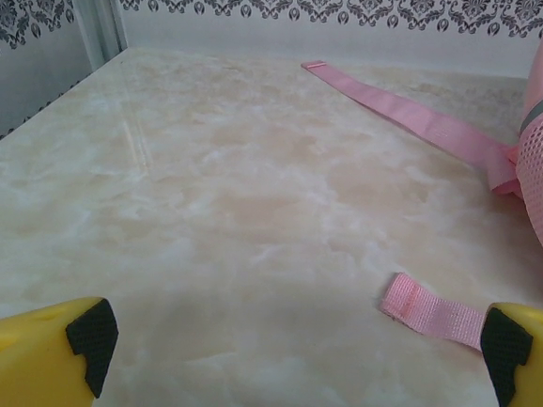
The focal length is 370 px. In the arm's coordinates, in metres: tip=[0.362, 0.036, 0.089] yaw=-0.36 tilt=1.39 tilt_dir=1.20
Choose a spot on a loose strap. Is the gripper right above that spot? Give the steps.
Loose strap: at (427, 305)
Spot straight below the gripper: below the image
Error right in the image ≈ 0.071 m
Error up in the image ≈ 0.060 m
Image right, in the arm's axes = (cos(yaw), sin(yaw)) = (cos(-0.36), sin(-0.36)) = (0.936, -0.352)
Image up, in the arm's axes = (-sin(yaw), cos(yaw)) = (0.352, 0.936)
Move = error right × image right + error up × image up = 0.071 × (0.936, -0.352) + 0.060 × (0.352, 0.936) = (0.088, 0.031) m
Target = tip + move = (0.362, 0.036) + (0.088, 0.031) = (0.450, 0.067) m
Distance to move = √(0.088² + 0.031²) = 0.093 m
Lined up (within 0.02 m)? 0.093 ≥ 0.02, so no
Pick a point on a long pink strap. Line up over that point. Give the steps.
Long pink strap: at (412, 116)
Spot straight below the gripper: below the image
Error right in the image ≈ 0.108 m
Error up in the image ≈ 0.248 m
Image right, in the arm's axes = (cos(yaw), sin(yaw)) = (cos(-0.36), sin(-0.36)) = (0.936, -0.352)
Image up, in the arm's axes = (-sin(yaw), cos(yaw)) = (0.352, 0.936)
Move = error right × image right + error up × image up = 0.108 × (0.936, -0.352) + 0.248 × (0.352, 0.936) = (0.188, 0.194) m
Target = tip + move = (0.362, 0.036) + (0.188, 0.194) = (0.550, 0.230) m
Distance to move = √(0.188² + 0.194²) = 0.270 m
Lined up to begin with (within 0.02 m)? 0.270 ≥ 0.02, so no
